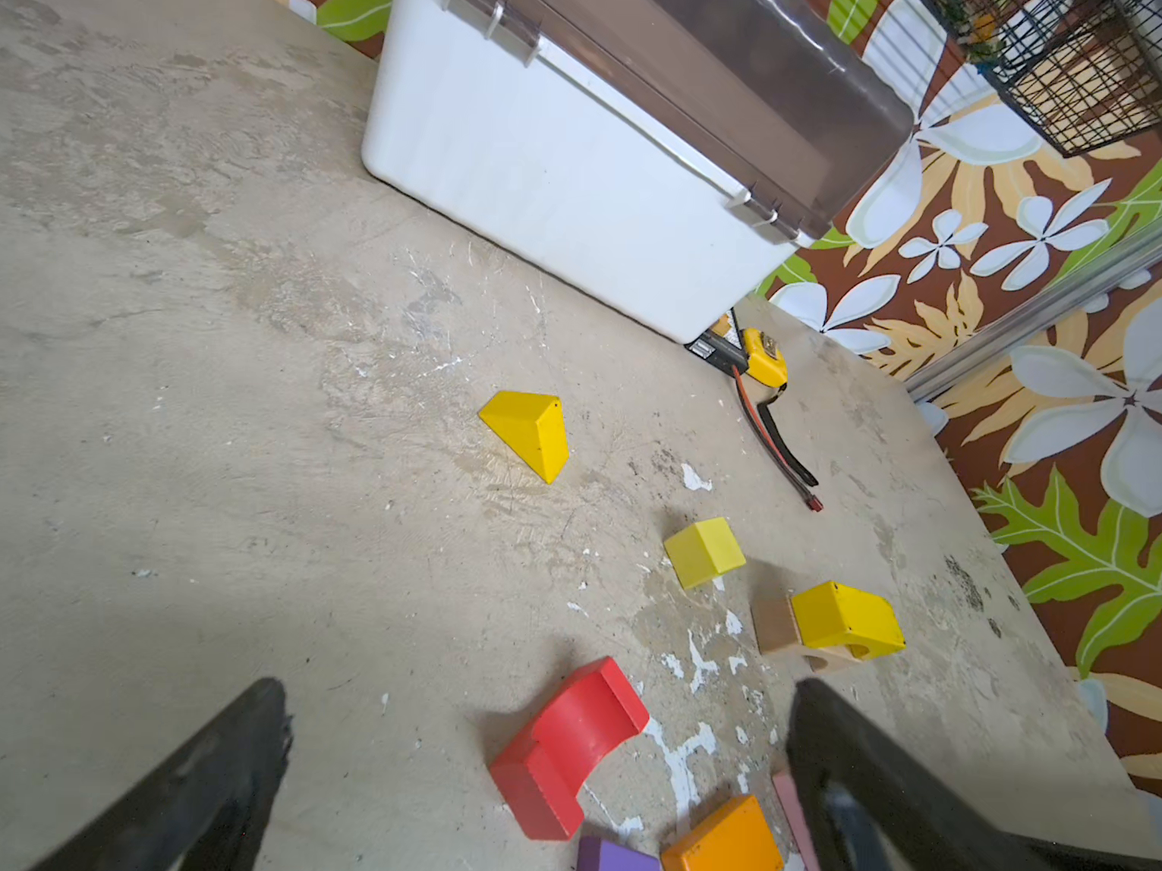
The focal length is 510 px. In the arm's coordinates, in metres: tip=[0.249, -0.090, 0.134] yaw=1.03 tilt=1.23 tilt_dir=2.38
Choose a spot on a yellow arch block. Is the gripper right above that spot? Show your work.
Yellow arch block: at (846, 614)
Going straight down, the gripper lands at: (345, 797)
Error right in the image ≈ 0.244 m
Error up in the image ≈ 0.083 m
Image right, in the arm's axes = (cos(yaw), sin(yaw)) = (cos(1.03), sin(1.03)) = (0.515, 0.857)
Image up, in the arm's axes = (-sin(yaw), cos(yaw)) = (-0.857, 0.515)
Move = error right × image right + error up × image up = 0.244 × (0.515, 0.857) + 0.083 × (-0.857, 0.515) = (0.055, 0.252) m
Goal = tip + move = (0.249, -0.090) + (0.055, 0.252) = (0.304, 0.162) m
Length of the move = √(0.055² + 0.252²) = 0.258 m
Lined up (within 0.02 m)? 0.258 ≥ 0.02, so no
